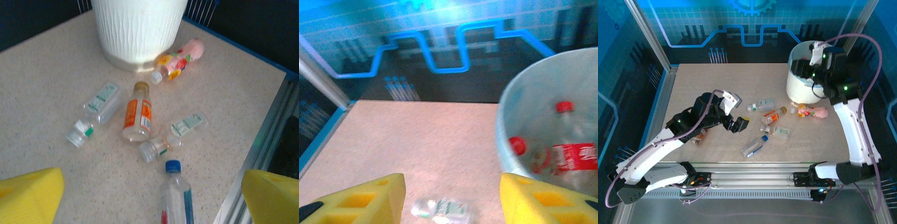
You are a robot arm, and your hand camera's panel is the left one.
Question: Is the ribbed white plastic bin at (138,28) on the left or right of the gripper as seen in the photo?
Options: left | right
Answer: left

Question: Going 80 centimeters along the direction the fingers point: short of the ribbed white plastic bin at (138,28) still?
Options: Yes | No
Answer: No

